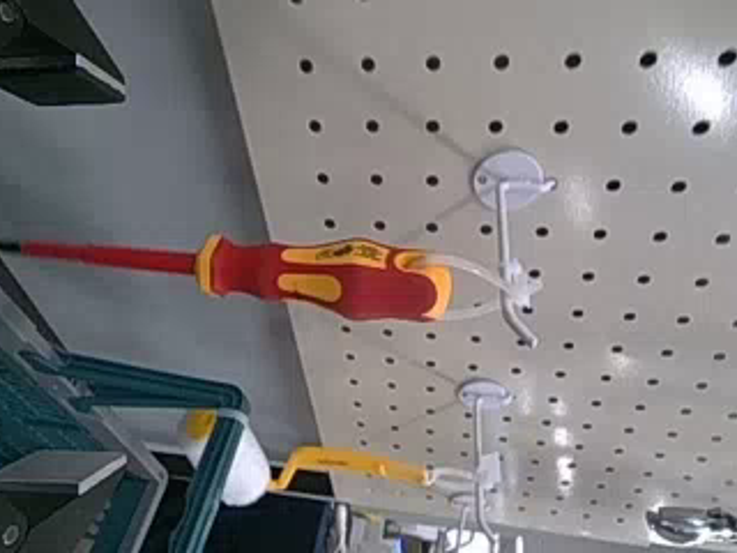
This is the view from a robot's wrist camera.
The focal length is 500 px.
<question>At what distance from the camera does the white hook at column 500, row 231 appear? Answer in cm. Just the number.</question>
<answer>21.6</answer>
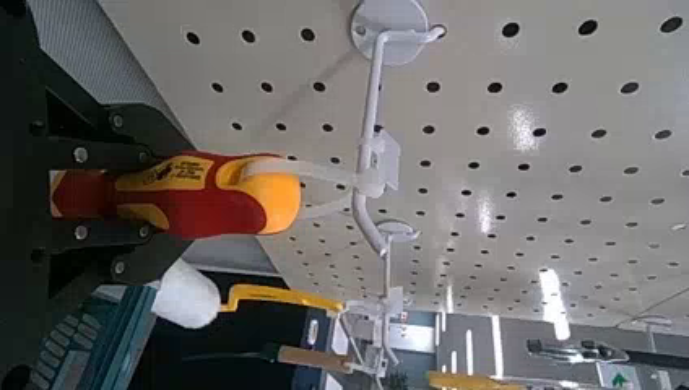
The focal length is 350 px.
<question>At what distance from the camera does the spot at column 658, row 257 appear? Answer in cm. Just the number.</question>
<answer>27.5</answer>
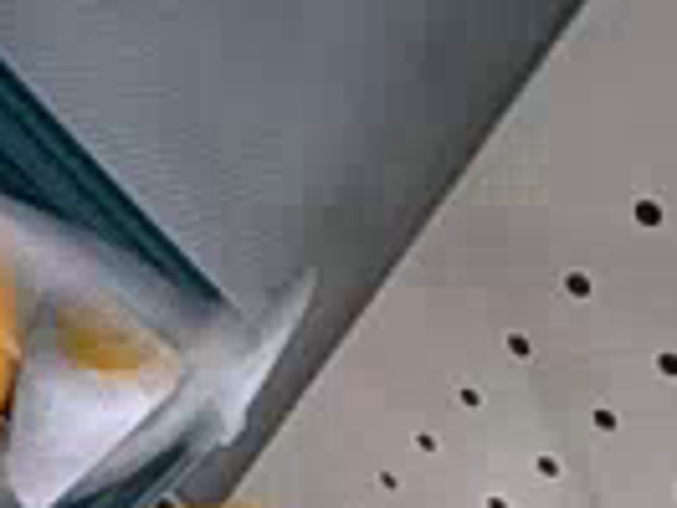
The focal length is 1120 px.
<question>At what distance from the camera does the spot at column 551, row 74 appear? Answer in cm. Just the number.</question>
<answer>25.1</answer>
